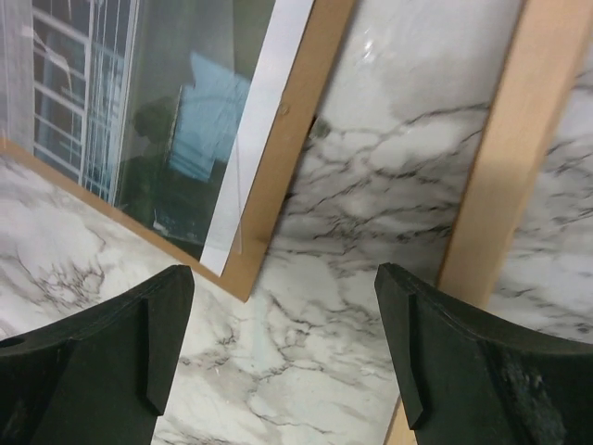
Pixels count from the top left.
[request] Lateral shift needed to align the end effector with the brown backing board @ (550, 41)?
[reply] Right 0.080 m
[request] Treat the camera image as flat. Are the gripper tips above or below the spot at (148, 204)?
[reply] Below
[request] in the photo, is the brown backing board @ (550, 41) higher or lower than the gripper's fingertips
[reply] Higher
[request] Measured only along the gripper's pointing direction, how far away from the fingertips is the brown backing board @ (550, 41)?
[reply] Approx. 0.027 m
